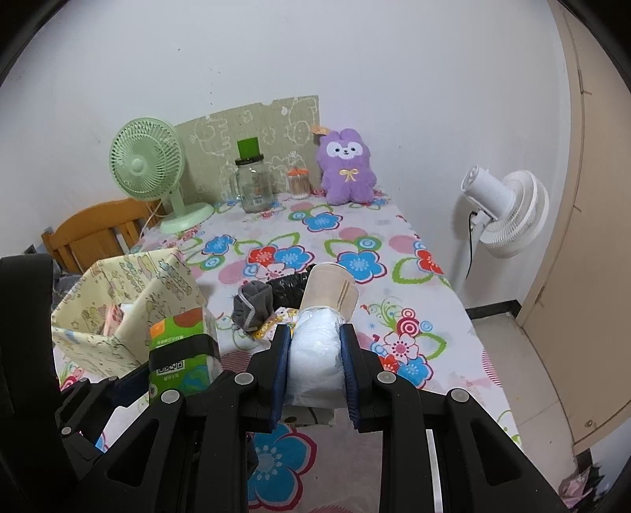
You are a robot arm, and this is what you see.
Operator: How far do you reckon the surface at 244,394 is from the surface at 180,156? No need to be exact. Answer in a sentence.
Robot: That's roughly 57 cm.
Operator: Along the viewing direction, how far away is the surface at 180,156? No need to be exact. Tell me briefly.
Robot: Roughly 46 cm.
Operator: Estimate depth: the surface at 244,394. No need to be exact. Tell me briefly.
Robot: 7 cm.
